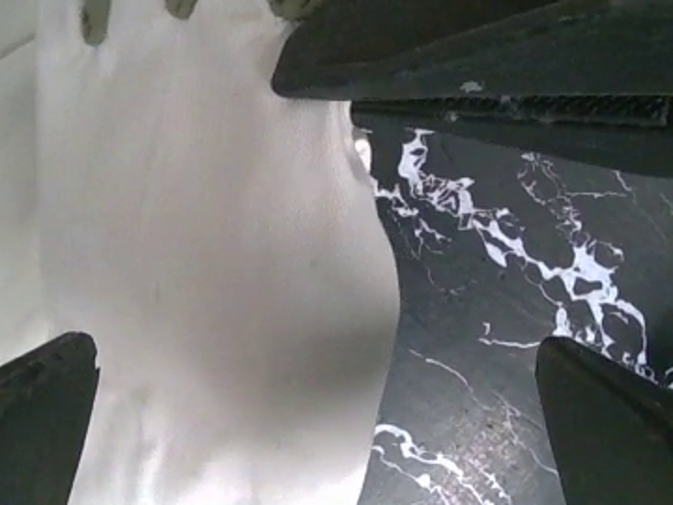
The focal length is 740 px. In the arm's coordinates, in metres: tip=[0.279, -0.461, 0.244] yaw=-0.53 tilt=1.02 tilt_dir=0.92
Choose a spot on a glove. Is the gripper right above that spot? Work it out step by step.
Glove: at (214, 242)
Spot straight below the gripper: (308, 351)
Offset right in the image ≈ -0.021 m
Offset up in the image ≈ 0.024 m
Image right, in the arm's axes = (cos(yaw), sin(yaw)) = (cos(-0.53), sin(-0.53)) = (0.863, -0.506)
Image up, in the arm's axes = (-sin(yaw), cos(yaw)) = (0.506, 0.863)
Move = offset right × image right + offset up × image up = -0.021 × (0.863, -0.506) + 0.024 × (0.506, 0.863) = (-0.006, 0.031) m
Target = tip + move = (0.279, -0.461) + (-0.006, 0.031) = (0.273, -0.430) m
Length of the move = √((-0.006)² + 0.031²) = 0.032 m
Lined up (within 0.02 m)? 0.032 ≥ 0.02, so no
